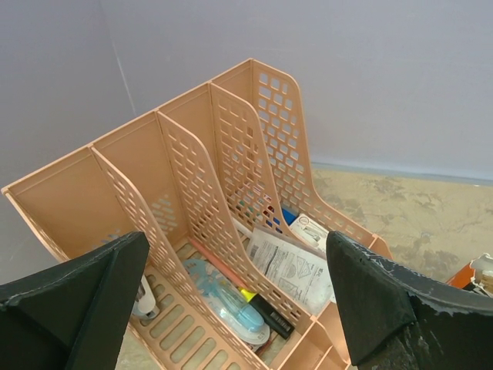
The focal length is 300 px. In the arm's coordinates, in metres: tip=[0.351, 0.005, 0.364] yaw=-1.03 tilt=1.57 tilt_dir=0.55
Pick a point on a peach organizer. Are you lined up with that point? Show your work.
Peach organizer: at (186, 167)
Spot straight below the gripper: below the image
Offset right in the image: about -0.069 m
Offset up in the image: about 0.186 m
Image right, in the arm's axes = (cos(yaw), sin(yaw)) = (cos(-1.03), sin(-1.03)) = (0.515, -0.857)
Image up, in the arm's axes = (-sin(yaw), cos(yaw)) = (0.857, 0.515)
Move = offset right * image right + offset up * image up = -0.069 * (0.515, -0.857) + 0.186 * (0.857, 0.515) = (0.124, 0.155) m
Target = tip + move = (0.351, 0.005) + (0.124, 0.155) = (0.475, 0.160) m
Length of the move = sqrt(0.124^2 + 0.155^2) = 0.198 m
Lined up (within 0.02 m)? 0.198 >= 0.02, so no
